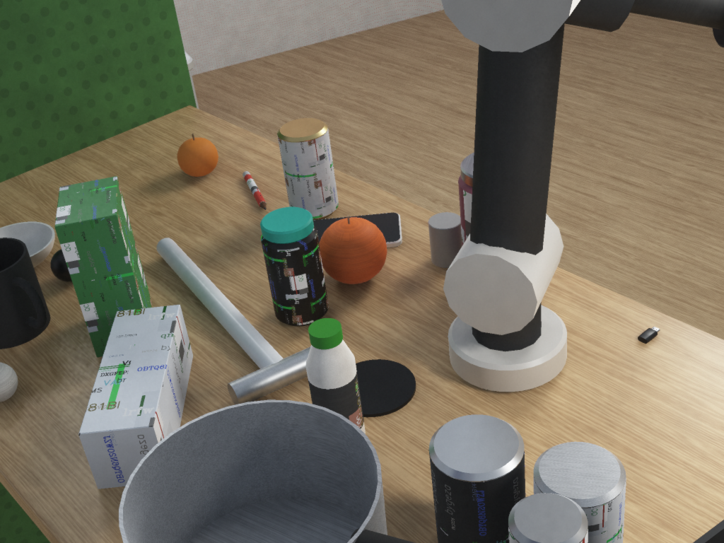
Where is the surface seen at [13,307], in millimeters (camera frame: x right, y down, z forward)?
(-396, 40, 1114)

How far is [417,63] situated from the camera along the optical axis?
3.776 metres

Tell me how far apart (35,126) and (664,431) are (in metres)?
1.061

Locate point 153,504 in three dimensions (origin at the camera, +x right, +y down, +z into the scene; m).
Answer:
(-0.170, 0.189, 0.798)

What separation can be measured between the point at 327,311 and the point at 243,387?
0.543ft

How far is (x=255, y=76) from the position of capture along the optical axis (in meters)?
3.849

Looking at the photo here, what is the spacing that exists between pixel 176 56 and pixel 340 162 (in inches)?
59.86

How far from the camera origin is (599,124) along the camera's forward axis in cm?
316.1

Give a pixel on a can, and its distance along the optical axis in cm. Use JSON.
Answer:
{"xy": [476, 479], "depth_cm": 73.6}

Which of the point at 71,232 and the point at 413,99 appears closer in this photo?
the point at 71,232

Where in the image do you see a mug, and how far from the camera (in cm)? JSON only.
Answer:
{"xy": [20, 296], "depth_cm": 111.5}

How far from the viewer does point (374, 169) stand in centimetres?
307.2

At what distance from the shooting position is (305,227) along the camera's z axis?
104.6 centimetres

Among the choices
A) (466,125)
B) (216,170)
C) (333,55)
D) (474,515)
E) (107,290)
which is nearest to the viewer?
(474,515)

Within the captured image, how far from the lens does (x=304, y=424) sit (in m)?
0.830

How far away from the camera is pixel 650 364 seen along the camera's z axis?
988 millimetres

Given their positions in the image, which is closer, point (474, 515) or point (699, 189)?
point (474, 515)

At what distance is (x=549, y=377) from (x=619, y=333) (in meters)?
0.111

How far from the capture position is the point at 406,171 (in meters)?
3.036
